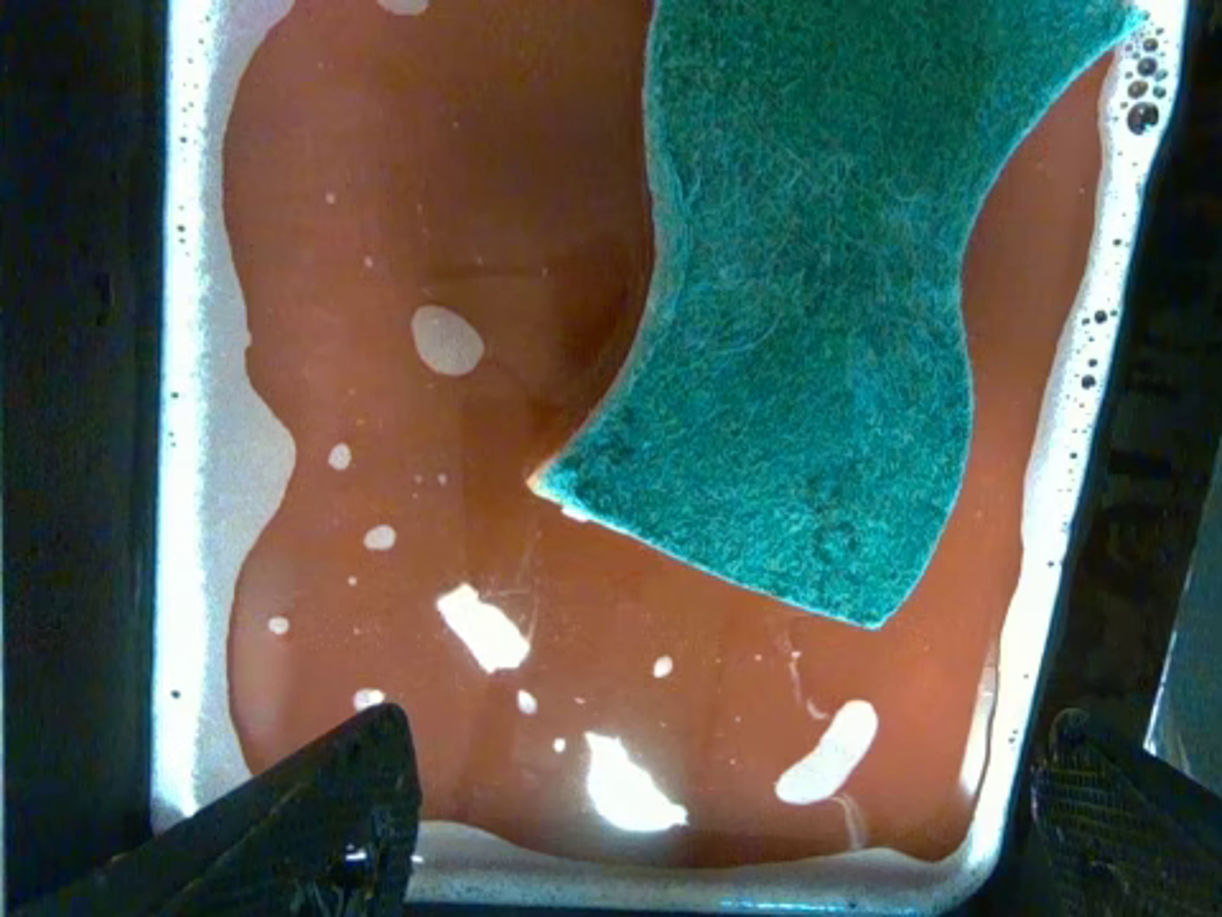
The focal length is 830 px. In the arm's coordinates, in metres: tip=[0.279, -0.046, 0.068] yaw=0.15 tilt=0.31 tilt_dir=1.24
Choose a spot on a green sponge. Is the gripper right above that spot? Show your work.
Green sponge: pixel (765, 454)
Spot straight below the gripper: (673, 568)
Gap right in the picture ≈ 0.012 m
Gap up in the picture ≈ 0.027 m
Picture right, in the arm's axes = (cos(yaw), sin(yaw)) = (cos(0.15), sin(0.15)) = (0.989, 0.149)
Picture up, in the arm's axes = (-sin(yaw), cos(yaw)) = (-0.149, 0.989)
Move = gap right × picture right + gap up × picture up = 0.012 × (0.989, 0.149) + 0.027 × (-0.149, 0.989) = (0.008, 0.028) m
New position = tip + move = (0.279, -0.046) + (0.008, 0.028) = (0.287, -0.018) m
Distance to move = √(0.008² + 0.028²) = 0.029 m
Lined up (within 0.02 m)? 0.029 ≥ 0.02, so no
